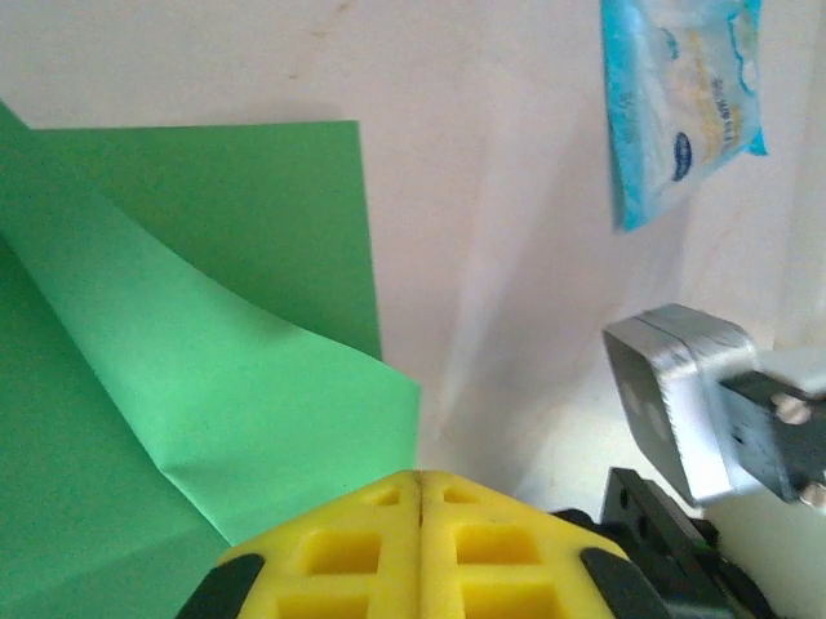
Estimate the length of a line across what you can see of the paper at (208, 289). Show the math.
Physical span ~ 8.7 cm
Opposite edges: (207, 129), (210, 555)
Span in pixels = sqrt((210 - 207)**2 + (555 - 129)**2) = 426 px
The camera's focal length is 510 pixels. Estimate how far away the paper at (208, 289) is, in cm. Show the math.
Depth = focal length * physical span / span in pixels = 510 * 8.7 / 426 = 10.4 cm
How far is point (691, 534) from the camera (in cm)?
14.7
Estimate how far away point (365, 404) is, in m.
0.13
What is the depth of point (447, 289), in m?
0.15
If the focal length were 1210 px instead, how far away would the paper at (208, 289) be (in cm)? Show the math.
Depth = focal length * physical span / span in pixels = 1210 * 8.7 / 426 = 24.7 cm
